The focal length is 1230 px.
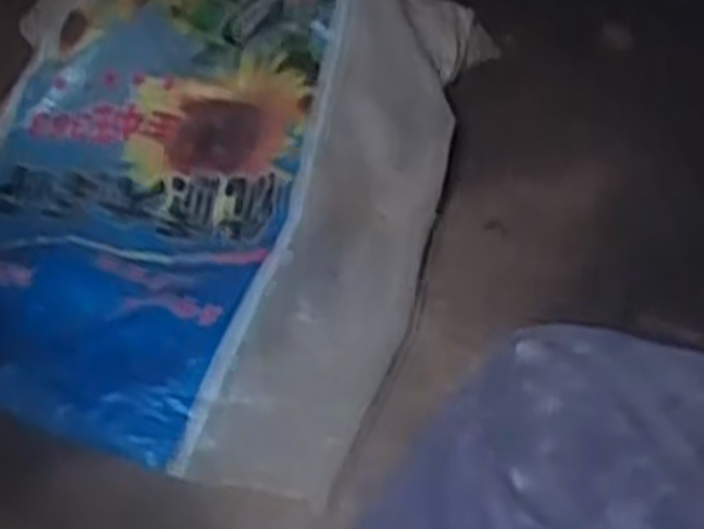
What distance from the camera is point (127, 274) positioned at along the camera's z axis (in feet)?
4.059

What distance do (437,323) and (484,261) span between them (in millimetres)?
105

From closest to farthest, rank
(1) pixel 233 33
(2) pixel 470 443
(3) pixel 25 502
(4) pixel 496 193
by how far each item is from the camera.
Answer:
(2) pixel 470 443 < (3) pixel 25 502 < (4) pixel 496 193 < (1) pixel 233 33

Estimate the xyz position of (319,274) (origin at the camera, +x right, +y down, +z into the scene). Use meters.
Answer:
(-0.031, 0.010, 1.190)

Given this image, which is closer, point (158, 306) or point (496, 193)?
point (158, 306)

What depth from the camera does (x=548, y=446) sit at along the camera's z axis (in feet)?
1.674

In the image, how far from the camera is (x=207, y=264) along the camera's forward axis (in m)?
1.243

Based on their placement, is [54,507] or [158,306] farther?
[158,306]

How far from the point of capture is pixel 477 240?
50.44 inches

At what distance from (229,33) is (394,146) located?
1.000 feet

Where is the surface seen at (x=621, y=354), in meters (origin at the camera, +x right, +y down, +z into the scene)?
(0.115, 0.038, 0.523)

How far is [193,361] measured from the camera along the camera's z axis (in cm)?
112.3

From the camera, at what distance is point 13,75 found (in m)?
1.524

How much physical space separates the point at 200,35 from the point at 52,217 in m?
0.315

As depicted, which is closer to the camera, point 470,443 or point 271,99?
point 470,443

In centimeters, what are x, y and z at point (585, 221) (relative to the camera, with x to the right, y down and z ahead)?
(26.2, -4.8, 138.8)

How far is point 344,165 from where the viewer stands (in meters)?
1.248

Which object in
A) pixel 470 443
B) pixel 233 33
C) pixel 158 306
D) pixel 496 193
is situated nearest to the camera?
pixel 470 443

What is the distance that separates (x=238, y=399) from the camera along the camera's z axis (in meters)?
1.108

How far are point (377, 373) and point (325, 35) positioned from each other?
16.24 inches

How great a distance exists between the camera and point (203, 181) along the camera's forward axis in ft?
4.342

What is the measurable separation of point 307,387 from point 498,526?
0.601 meters

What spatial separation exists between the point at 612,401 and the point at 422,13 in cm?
100.2
